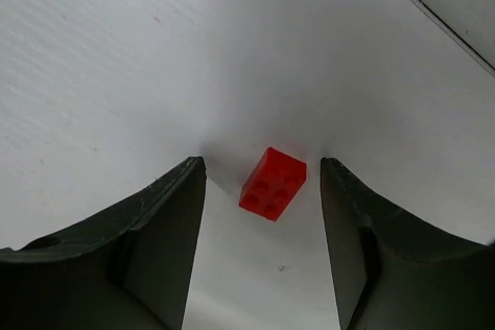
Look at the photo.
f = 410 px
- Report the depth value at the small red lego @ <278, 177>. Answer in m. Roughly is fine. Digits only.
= 0.14
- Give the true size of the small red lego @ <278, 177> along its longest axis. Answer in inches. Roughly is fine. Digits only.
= 1
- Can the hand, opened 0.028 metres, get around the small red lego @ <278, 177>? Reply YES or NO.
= YES.
